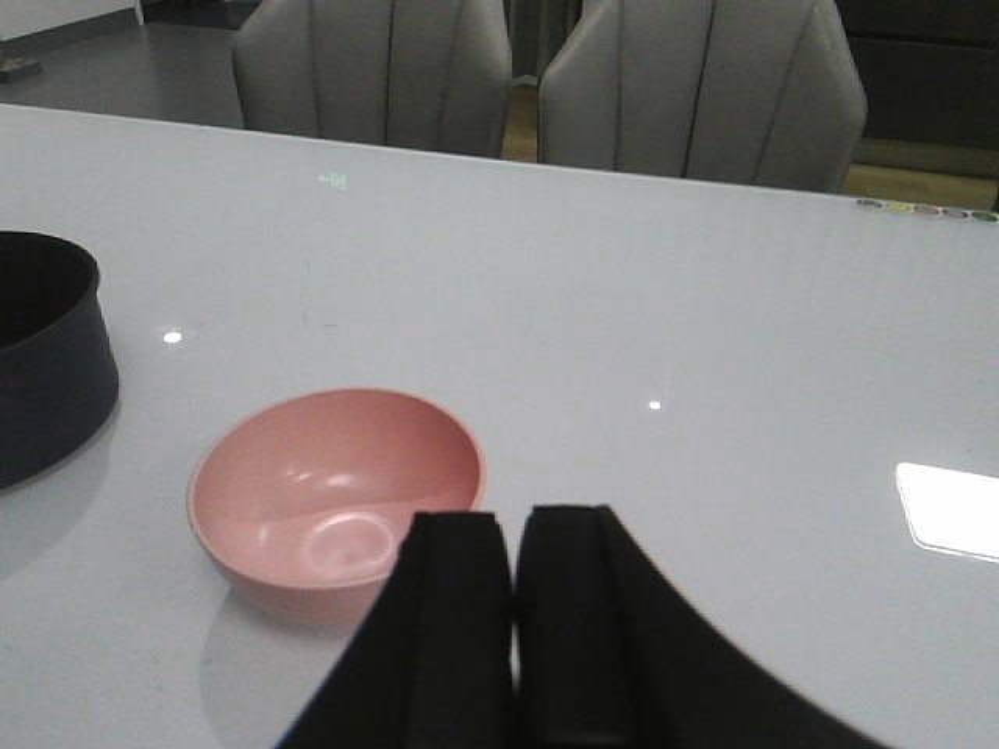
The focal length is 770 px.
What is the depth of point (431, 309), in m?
0.598
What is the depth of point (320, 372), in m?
0.523
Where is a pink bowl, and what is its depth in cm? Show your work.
Pixel: (303, 500)
Edges: (233, 584), (422, 400)
Apparent size = √((422 − 233)² + (584 − 400)²) = 264 px
Actual size ≈ 13.1 cm
Depth = focal length × actual size / apparent size = 770 × 13.1 / 264 = 38.2 cm
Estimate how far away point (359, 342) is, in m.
0.554
